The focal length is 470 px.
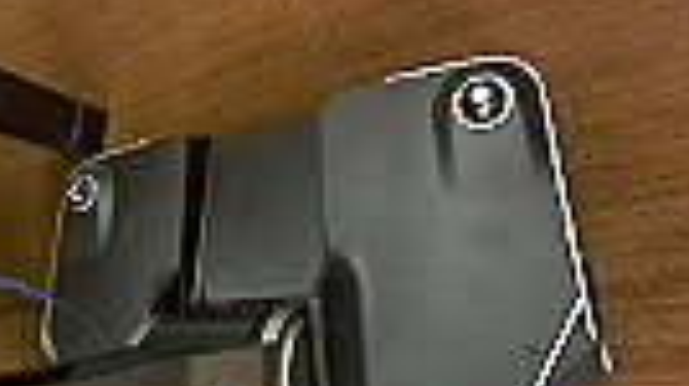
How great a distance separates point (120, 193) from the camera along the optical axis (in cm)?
61.8

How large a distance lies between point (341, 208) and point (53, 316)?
0.436m

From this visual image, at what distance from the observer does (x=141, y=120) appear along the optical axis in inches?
29.87

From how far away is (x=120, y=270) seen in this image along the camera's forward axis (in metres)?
0.581

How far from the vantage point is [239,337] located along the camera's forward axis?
39.0cm

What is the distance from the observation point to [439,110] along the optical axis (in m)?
0.478

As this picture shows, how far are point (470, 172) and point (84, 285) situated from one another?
1.670 feet

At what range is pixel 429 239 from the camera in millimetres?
449

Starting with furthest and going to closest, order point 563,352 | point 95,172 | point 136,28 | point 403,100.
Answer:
point 136,28 → point 95,172 → point 403,100 → point 563,352

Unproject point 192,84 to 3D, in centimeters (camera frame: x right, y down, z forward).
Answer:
(-24.2, -17.2, 73.8)

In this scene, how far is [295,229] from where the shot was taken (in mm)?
536

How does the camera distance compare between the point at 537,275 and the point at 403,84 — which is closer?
the point at 537,275

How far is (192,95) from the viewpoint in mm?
730

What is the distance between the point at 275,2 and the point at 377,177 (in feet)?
1.394

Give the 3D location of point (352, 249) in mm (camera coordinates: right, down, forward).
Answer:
(7, 57, 468)

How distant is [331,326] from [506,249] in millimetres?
178

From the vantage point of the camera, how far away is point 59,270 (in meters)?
0.626

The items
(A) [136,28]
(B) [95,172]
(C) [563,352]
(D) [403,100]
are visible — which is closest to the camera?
(C) [563,352]

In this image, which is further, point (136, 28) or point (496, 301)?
point (136, 28)

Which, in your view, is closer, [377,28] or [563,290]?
[563,290]

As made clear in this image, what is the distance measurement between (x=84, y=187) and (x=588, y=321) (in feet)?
2.037

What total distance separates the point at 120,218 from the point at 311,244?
27.5cm

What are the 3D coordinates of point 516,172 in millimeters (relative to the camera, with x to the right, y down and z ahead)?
(159, -19, 440)
